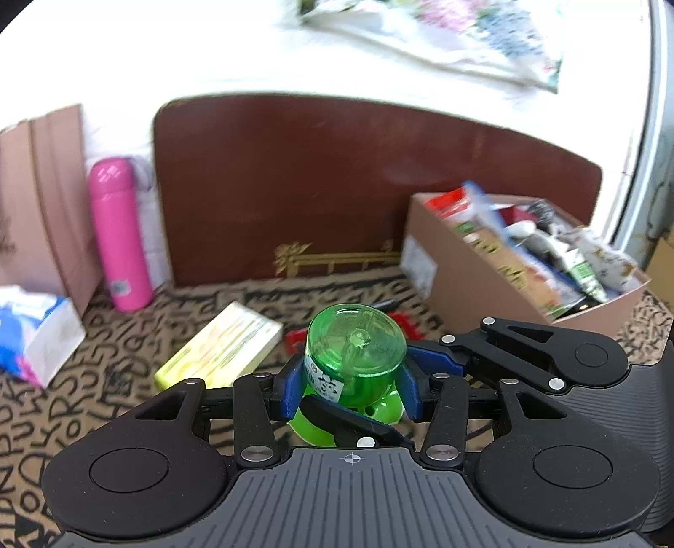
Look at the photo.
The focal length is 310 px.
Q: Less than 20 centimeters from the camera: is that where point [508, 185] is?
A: No
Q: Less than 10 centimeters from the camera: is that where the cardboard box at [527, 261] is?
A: No
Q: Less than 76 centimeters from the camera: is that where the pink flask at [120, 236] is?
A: Yes
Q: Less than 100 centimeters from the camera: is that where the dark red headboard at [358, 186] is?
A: Yes
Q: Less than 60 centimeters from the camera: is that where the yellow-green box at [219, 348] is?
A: Yes
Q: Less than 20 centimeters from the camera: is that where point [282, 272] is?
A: No
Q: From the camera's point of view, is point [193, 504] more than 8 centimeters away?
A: No
